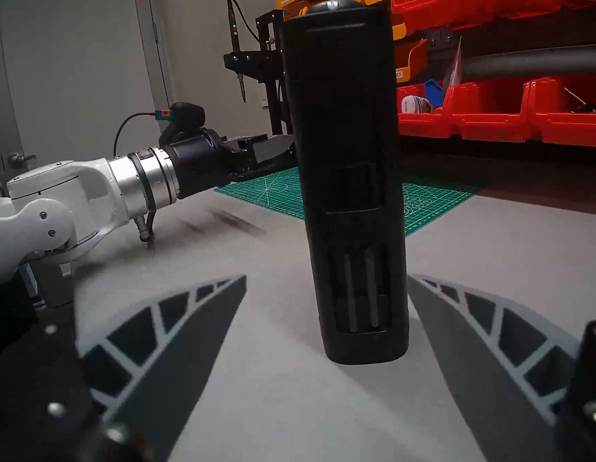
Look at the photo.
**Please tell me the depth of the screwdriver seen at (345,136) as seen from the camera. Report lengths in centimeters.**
15.8 cm

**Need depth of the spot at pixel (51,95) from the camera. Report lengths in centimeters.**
178.6 cm

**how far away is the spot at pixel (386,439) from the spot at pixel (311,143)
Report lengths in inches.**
5.9 in

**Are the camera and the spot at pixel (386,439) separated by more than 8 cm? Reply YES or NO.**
YES

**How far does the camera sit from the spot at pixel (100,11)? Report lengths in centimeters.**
178.4 cm

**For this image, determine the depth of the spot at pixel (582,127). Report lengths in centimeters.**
28.4 cm

